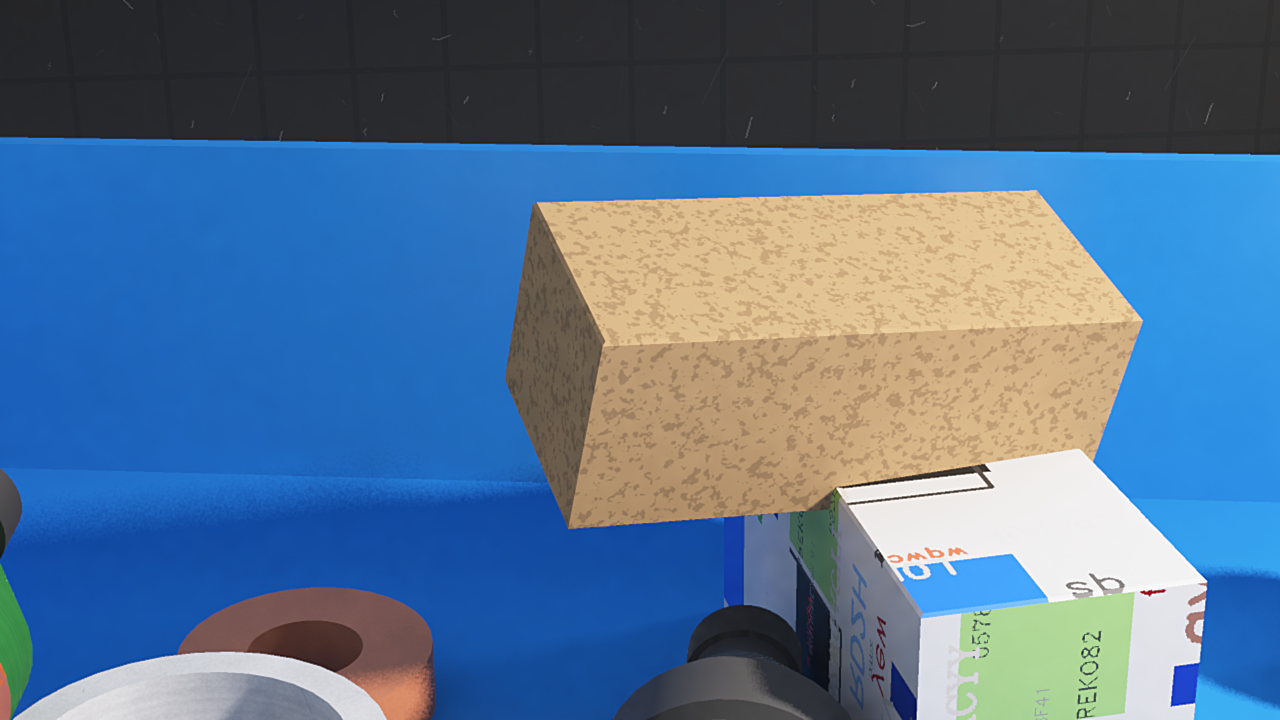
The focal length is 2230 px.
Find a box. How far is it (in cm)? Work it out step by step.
Position in the image: (803, 347)
Opposite edges: (507, 366), (1131, 351)
Apparent size = √((1131 - 507)² + (366 - 351)²) = 624 px
Actual size ≈ 15.5 cm
Distance = focal length × actual size / apparent size = 2230 × 15.5 / 624 = 55.4 cm
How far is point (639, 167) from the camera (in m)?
0.707
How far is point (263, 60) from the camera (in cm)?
109.9
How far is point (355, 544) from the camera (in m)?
0.714
